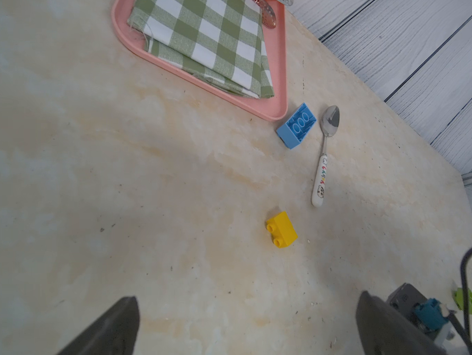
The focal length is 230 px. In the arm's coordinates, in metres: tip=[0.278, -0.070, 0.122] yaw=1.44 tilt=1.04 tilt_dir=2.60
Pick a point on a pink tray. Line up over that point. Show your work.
Pink tray: pixel (270, 109)
Where the gripper would land: (160, 296)
Error right in the image ~ 0.116 m
Error up in the image ~ 0.214 m
Image right, in the arm's axes = (cos(yaw), sin(yaw)) = (cos(1.44), sin(1.44)) = (0.130, 0.991)
Image up, in the arm's axes = (-sin(yaw), cos(yaw)) = (-0.991, 0.130)
Move = error right * image right + error up * image up = 0.116 * (0.130, 0.991) + 0.214 * (-0.991, 0.130) = (-0.197, 0.143) m
Target = tip + move = (0.278, -0.070) + (-0.197, 0.143) = (0.081, 0.073) m
Distance to move = sqrt((-0.197)**2 + 0.143**2) = 0.243 m
Lined up before the move (within 0.02 m)? 0.243 >= 0.02, so no
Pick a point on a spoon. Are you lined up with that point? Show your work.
Spoon: pixel (330, 116)
Where the gripper would land: (160, 296)
Error right in the image ~ 0.230 m
Error up in the image ~ 0.241 m
Image right, in the arm's axes = (cos(yaw), sin(yaw)) = (cos(1.44), sin(1.44)) = (0.130, 0.991)
Image up, in the arm's axes = (-sin(yaw), cos(yaw)) = (-0.991, 0.130)
Move = error right * image right + error up * image up = 0.230 * (0.130, 0.991) + 0.241 * (-0.991, 0.130) = (-0.209, 0.259) m
Target = tip + move = (0.278, -0.070) + (-0.209, 0.259) = (0.069, 0.189) m
Distance to move = sqrt((-0.209)**2 + 0.259**2) = 0.333 m
Lined up (within 0.02 m)? 0.333 >= 0.02, so no
